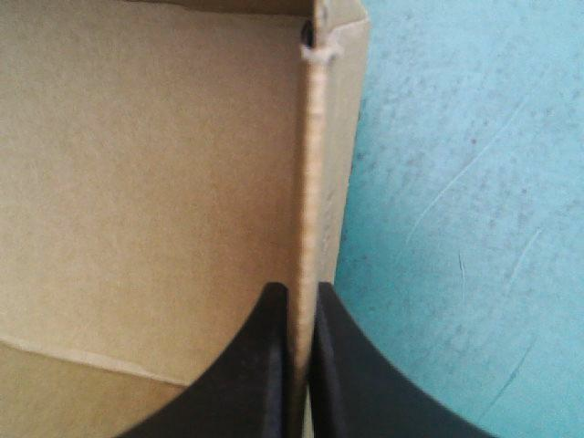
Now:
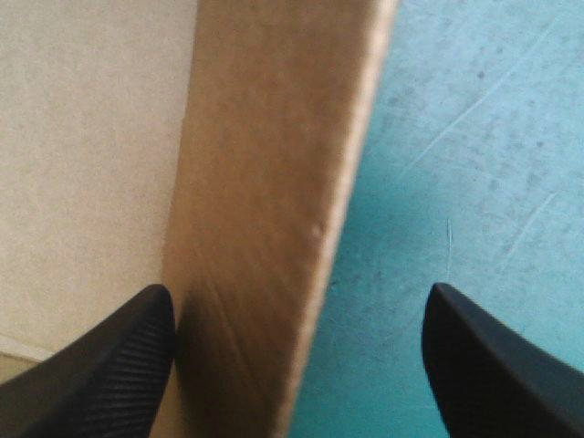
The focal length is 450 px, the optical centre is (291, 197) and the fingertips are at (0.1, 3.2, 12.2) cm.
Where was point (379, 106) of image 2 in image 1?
[399, 166]
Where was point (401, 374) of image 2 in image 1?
[431, 390]
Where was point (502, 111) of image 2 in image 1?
[492, 167]
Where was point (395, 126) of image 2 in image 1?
[412, 181]
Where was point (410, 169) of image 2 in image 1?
[426, 213]
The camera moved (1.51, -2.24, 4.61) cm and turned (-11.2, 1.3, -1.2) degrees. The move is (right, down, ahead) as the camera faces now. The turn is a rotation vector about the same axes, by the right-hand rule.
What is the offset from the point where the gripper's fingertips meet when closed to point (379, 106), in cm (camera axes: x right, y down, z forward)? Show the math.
In image 1: (399, 166)
Lens distortion: small
With the camera's turn undone = (399, 166) rotated by (11.2, -1.3, 1.2) degrees = (393, 78)
Disparity in y = 78 - 106 = -28 px
Pixels from centre = 78 - 197 = -119 px
Depth = (focal length * move down - pixels from centre * move ahead) / disparity = (450 * (-2.24) - (-119) * 4.61) / (-28) = (-1008 - (-548.59)) / (-28) = -459.41 / (-28) = 16.4 cm
Right of the camera = (x - centre x) * depth / focal length = (379 - 291) * 16.4 / 450 = 3.2 cm
Down from the camera = (y - centre y) * depth / focal length = (106 - 197) * 16.4 / 450 = -3.3 cm
From the fingertips = (right, down, depth) - fingertips = (3.2, -3.3, 16.4) - (0.1, 3.2, 12.2) = (3.1, -6.5, 4.2) cm
Between the fingers? no
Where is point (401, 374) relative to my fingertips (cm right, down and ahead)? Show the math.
In image 1: (431, 390)
Lens distortion: small
With the camera's turn undone = (431, 390) rotated by (11.2, -1.3, 1.2) degrees = (409, 294)
Disparity in y = 294 - 374 = -80 px
Pixels from centre = 294 - 197 = 97 px
Depth = (focal length * move down - pixels from centre * move ahead) / disparity = (450 * (-2.24) - 97 * 4.61) / (-80) = (-1008 - 447.17) / (-80) = -1455.17 / (-80) = 18.2 cm
Right of the camera = (x - centre x) * depth / focal length = (401 - 291) * 18.2 / 450 = 4.4 cm
Down from the camera = (y - centre y) * depth / focal length = (374 - 197) * 18.2 / 450 = 7.2 cm
From the fingertips = (right, down, depth) - fingertips = (4.4, 7.2, 18.2) - (0.1, 3.2, 12.2) = (4.3, 4.0, 6.0) cm
Between the fingers? no
